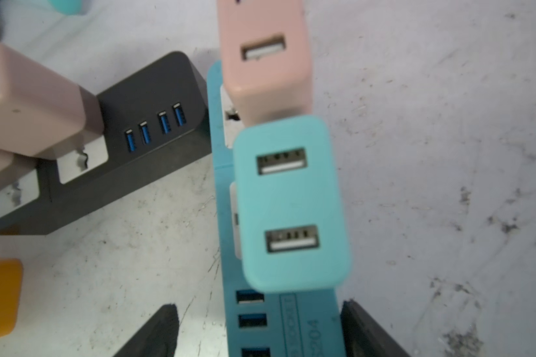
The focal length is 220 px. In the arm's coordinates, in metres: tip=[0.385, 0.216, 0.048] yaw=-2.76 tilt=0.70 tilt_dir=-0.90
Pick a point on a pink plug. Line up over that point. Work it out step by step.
Pink plug: pixel (265, 57)
Where the gripper would land: (253, 314)
Gap right in the picture ~ 0.014 m
Gap up in the picture ~ 0.076 m
Picture right, in the arm's axes = (cos(yaw), sin(yaw)) = (cos(-2.76), sin(-2.76)) = (-0.928, -0.372)
Picture up, in the arm's axes = (-sin(yaw), cos(yaw)) = (0.372, -0.928)
Move = gap right * picture right + gap up * picture up = 0.014 * (-0.928, -0.372) + 0.076 * (0.372, -0.928) = (0.015, -0.076) m
New position = tip + move = (0.385, 0.216) + (0.015, -0.076) = (0.400, 0.140) m
Distance to move = sqrt(0.015**2 + (-0.076)**2) = 0.077 m
Lined up already (within 0.02 m)? 0.077 >= 0.02, so no
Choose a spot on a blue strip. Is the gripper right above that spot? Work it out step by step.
Blue strip: pixel (306, 337)
Where the gripper would land: (253, 314)
Gap right in the picture ~ 0.021 m
Gap up in the picture ~ -0.003 m
Picture right, in the arm's axes = (cos(yaw), sin(yaw)) = (cos(-2.76), sin(-2.76)) = (-0.928, -0.372)
Picture up, in the arm's axes = (-sin(yaw), cos(yaw)) = (0.372, -0.928)
Move = gap right * picture right + gap up * picture up = 0.021 * (-0.928, -0.372) + (-0.003) * (0.372, -0.928) = (-0.021, -0.005) m
New position = tip + move = (0.385, 0.216) + (-0.021, -0.005) = (0.364, 0.211) m
Distance to move = sqrt((-0.021)**2 + (-0.005)**2) = 0.022 m
Lined up (within 0.02 m)? 0.022 >= 0.02, so no
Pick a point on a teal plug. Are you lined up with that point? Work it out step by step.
Teal plug: pixel (293, 202)
Where the gripper would land: (253, 314)
Gap right in the picture ~ 0.020 m
Gap up in the picture ~ 0.039 m
Picture right, in the arm's axes = (cos(yaw), sin(yaw)) = (cos(-2.76), sin(-2.76)) = (-0.928, -0.372)
Picture up, in the arm's axes = (-sin(yaw), cos(yaw)) = (0.372, -0.928)
Move = gap right * picture right + gap up * picture up = 0.020 * (-0.928, -0.372) + 0.039 * (0.372, -0.928) = (-0.004, -0.044) m
New position = tip + move = (0.385, 0.216) + (-0.004, -0.044) = (0.381, 0.172) m
Distance to move = sqrt((-0.004)**2 + (-0.044)**2) = 0.044 m
Lined up (within 0.02 m)? 0.044 >= 0.02, so no
